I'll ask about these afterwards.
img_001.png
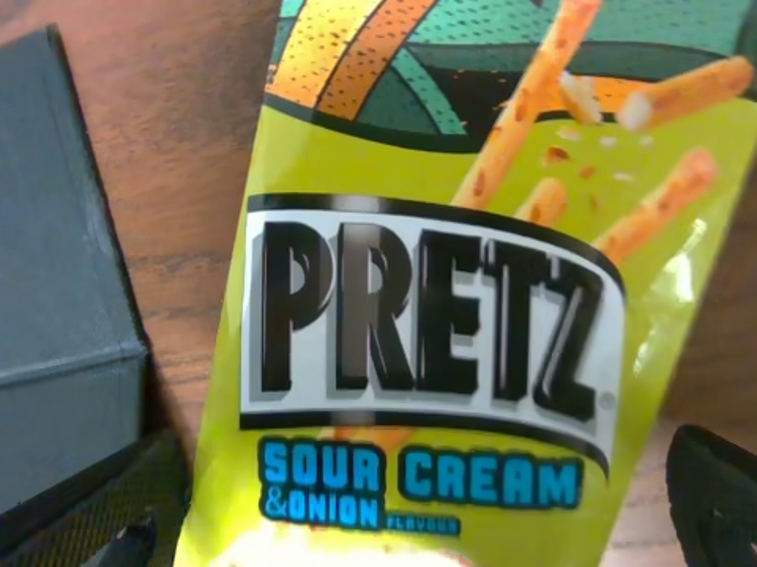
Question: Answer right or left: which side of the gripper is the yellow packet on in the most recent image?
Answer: right

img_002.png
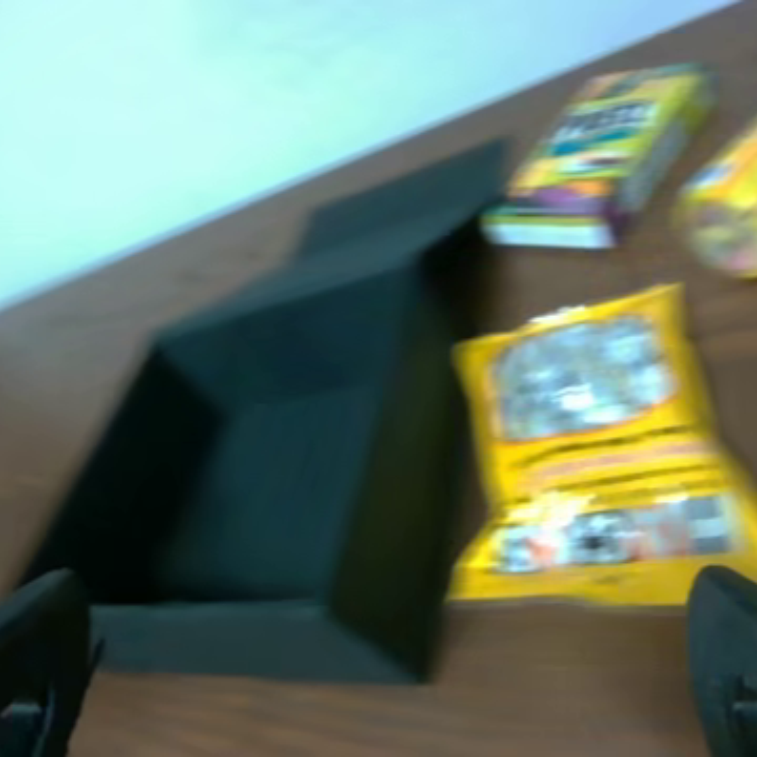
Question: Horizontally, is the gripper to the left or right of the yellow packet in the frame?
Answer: left

